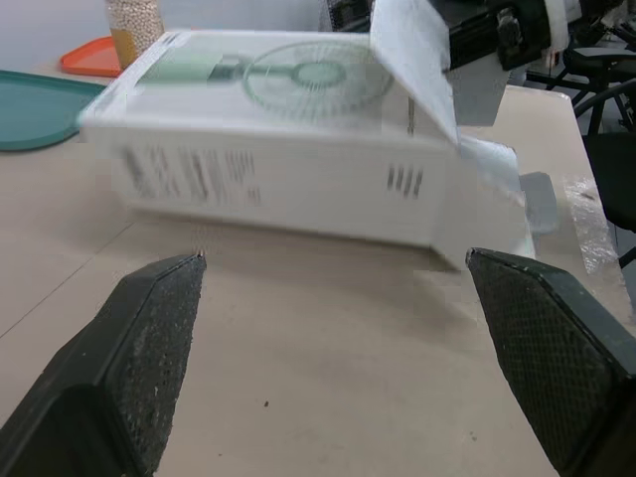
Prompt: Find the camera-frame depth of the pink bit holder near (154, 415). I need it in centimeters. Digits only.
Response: no pink bit holder visible

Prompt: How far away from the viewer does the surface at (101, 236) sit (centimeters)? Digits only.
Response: 30.2

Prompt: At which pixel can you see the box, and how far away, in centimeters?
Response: (279, 149), 25.1 centimetres

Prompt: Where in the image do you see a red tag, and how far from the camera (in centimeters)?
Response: not in this picture

